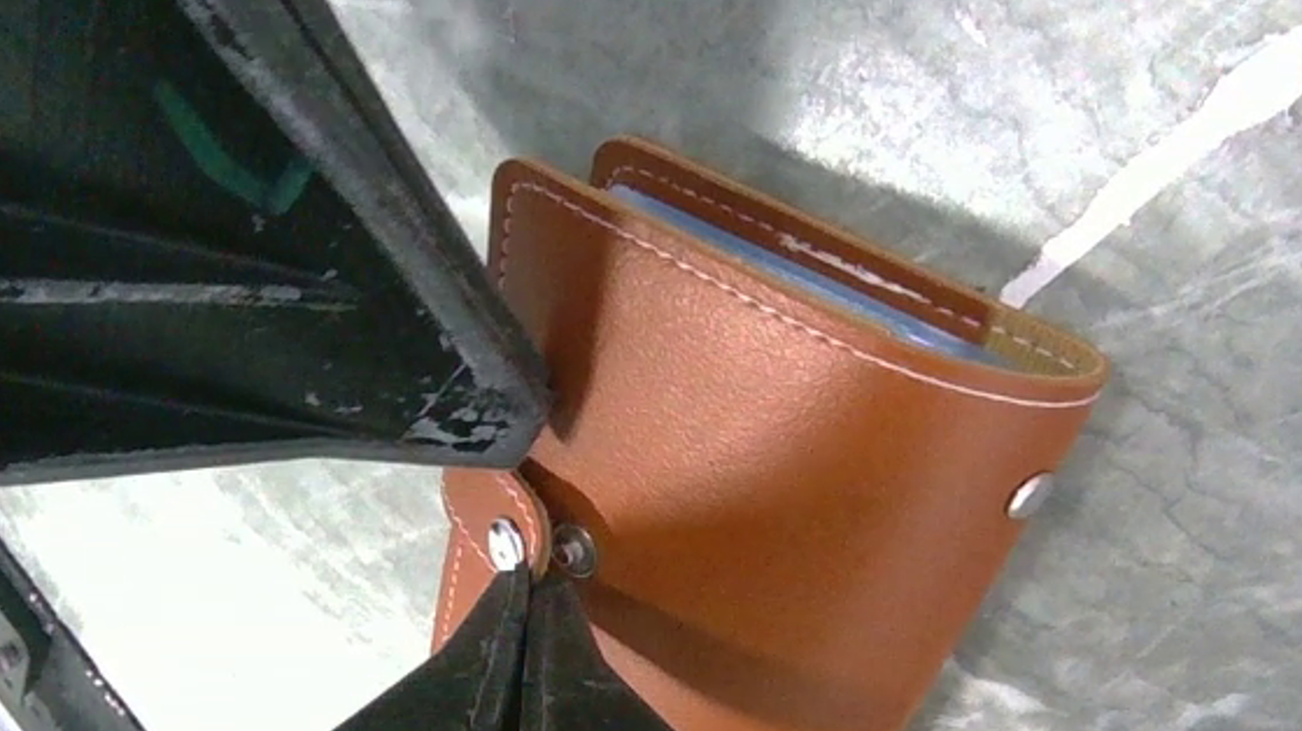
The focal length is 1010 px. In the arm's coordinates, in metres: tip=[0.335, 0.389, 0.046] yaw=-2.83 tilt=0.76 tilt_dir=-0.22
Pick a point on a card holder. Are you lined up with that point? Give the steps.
Card holder: at (781, 485)
Going straight down, the gripper lands at: (648, 512)
Offset right in the image ≈ 0.034 m
Offset up in the image ≈ 0.027 m
Image right, in the arm's axes = (cos(yaw), sin(yaw)) = (cos(-2.83), sin(-2.83)) = (-0.952, -0.307)
Image up, in the arm's axes = (-sin(yaw), cos(yaw)) = (0.307, -0.952)
Move = offset right × image right + offset up × image up = 0.034 × (-0.952, -0.307) + 0.027 × (0.307, -0.952) = (-0.024, -0.036) m
Goal = tip + move = (0.335, 0.389) + (-0.024, -0.036) = (0.311, 0.353) m
Distance to move = √((-0.024)² + (-0.036)²) = 0.043 m
Lined up (within 0.02 m)? 0.043 ≥ 0.02, so no
